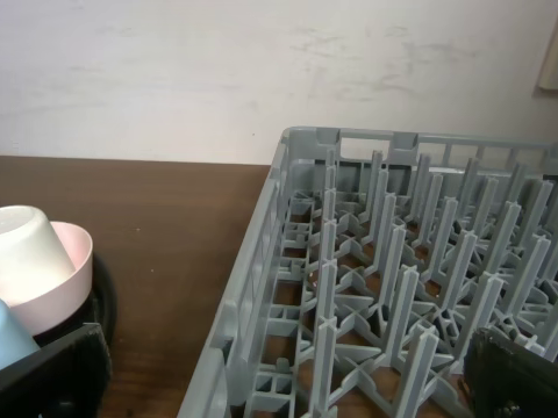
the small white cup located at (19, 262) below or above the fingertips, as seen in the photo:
above
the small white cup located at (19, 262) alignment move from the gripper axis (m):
left: 0.212, then down: 0.092
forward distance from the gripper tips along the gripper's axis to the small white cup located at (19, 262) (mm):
178
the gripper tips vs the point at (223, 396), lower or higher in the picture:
higher
